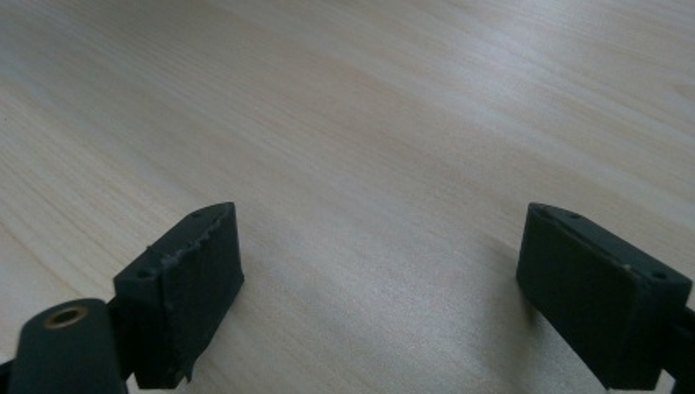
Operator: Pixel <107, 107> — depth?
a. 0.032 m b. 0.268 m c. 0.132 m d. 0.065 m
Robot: c
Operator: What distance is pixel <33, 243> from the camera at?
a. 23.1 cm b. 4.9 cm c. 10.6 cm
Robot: c
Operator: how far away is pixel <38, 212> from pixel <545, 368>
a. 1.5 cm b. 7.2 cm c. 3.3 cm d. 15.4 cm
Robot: d
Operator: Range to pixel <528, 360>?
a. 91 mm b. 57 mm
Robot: a
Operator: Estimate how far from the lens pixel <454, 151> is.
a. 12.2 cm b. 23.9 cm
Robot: a
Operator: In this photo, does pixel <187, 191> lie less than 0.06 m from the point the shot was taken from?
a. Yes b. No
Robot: b
